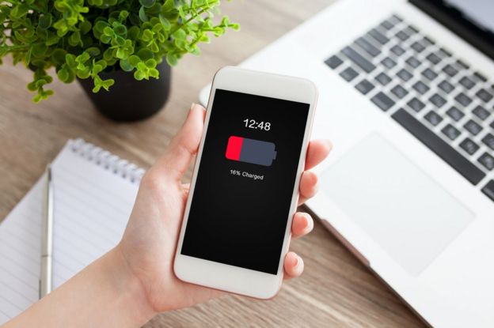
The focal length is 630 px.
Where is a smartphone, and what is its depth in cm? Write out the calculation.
Pixel: (246, 182)
Edge pixels: (222, 289), (268, 74)
Span in the image = √((268 - 222)² + (289 - 74)²) = 220 px
Real span ≈ 16.0 cm
Depth = focal length · real span / span in the image = 630 · 16.0 / 220 = 45.8 cm
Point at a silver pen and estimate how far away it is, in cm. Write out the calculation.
Pixel: (47, 237)
Edge pixels: (41, 297), (49, 164)
Span in the image = √((49 - 41)² + (297 - 164)²) = 133 px
Real span ≈ 10.4 cm
Depth = focal length · real span / span in the image = 630 · 10.4 / 133 = 49.3 cm
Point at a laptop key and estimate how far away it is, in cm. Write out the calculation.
Pixel: (439, 146)
Edge pixels: (396, 111), (480, 179)
Span in the image = √((480 - 396)² + (179 - 111)²) = 108 px
Real span ≈ 8.7 cm
Depth = focal length · real span / span in the image = 630 · 8.7 / 108 = 50.8 cm
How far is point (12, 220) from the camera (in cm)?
50.6
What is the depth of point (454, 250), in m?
0.47
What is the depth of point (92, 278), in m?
0.46
